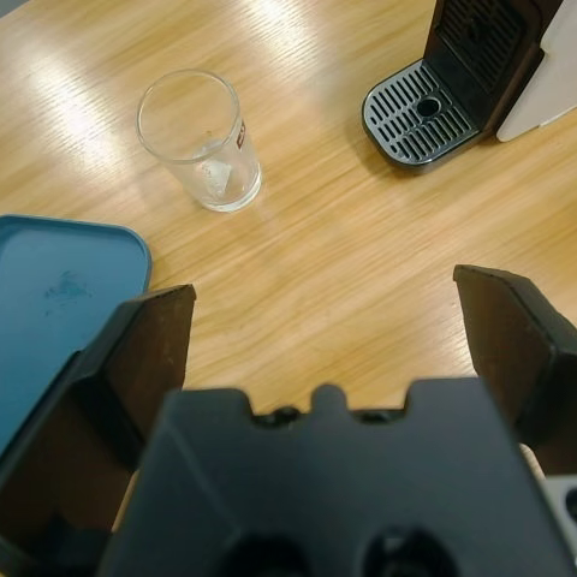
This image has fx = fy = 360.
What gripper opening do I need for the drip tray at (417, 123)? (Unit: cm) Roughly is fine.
Roughly 7 cm
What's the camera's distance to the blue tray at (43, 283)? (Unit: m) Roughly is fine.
Roughly 0.31 m
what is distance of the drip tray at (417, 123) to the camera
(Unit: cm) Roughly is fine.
Roughly 30 cm
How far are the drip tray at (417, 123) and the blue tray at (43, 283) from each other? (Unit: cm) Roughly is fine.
Roughly 35 cm
